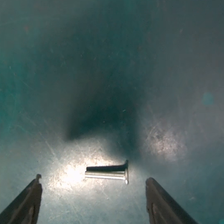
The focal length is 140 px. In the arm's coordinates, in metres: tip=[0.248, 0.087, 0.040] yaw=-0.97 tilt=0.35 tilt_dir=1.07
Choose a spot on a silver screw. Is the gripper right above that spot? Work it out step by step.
Silver screw: at (106, 174)
Where the gripper would land: (96, 161)
Gap right in the picture ≈ 0.009 m
Gap up in the picture ≈ -0.011 m
Picture right, in the arm's axes = (cos(yaw), sin(yaw)) = (cos(-0.97), sin(-0.97)) = (0.565, -0.825)
Picture up, in the arm's axes = (-sin(yaw), cos(yaw)) = (0.825, 0.565)
Move = gap right · picture right + gap up · picture up = 0.009 · (0.565, -0.825) + (-0.011) · (0.825, 0.565) = (-0.004, -0.014) m
Target = tip + move = (0.248, 0.087) + (-0.004, -0.014) = (0.244, 0.073) m
Distance to move = √((-0.004)² + (-0.014)²) = 0.015 m
Lined up (within 0.02 m)? 0.015 < 0.02, so yes
